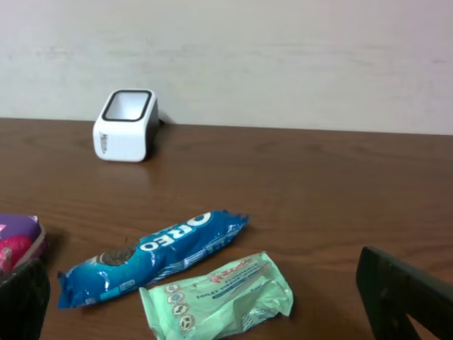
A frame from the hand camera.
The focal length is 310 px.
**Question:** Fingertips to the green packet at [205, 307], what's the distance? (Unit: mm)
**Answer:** 158 mm

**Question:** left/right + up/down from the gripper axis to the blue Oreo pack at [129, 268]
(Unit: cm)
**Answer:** Left: 6.0 cm and down: 12.4 cm

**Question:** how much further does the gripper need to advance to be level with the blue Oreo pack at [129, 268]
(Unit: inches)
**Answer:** 5.5 in

